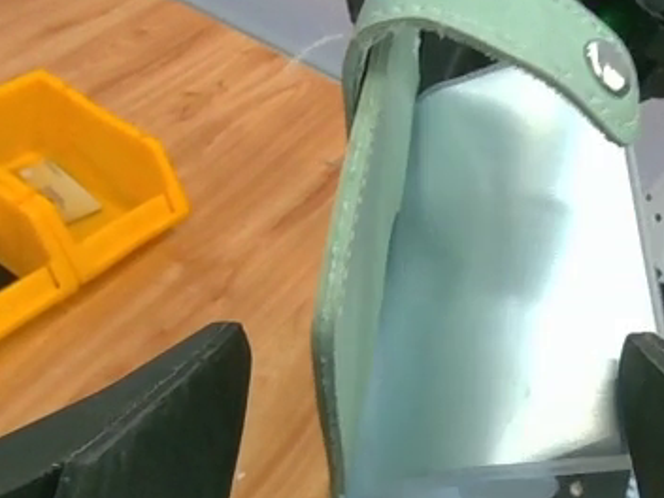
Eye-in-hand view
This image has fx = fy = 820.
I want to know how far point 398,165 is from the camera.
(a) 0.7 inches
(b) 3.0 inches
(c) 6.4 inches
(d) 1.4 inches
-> c
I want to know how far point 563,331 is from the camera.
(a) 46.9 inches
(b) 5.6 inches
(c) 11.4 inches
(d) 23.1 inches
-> b
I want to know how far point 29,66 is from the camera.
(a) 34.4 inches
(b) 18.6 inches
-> a
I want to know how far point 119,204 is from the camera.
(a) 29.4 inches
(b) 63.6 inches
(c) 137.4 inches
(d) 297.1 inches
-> a
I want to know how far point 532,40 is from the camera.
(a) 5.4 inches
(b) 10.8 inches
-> a
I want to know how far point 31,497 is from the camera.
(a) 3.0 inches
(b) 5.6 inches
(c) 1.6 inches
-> a
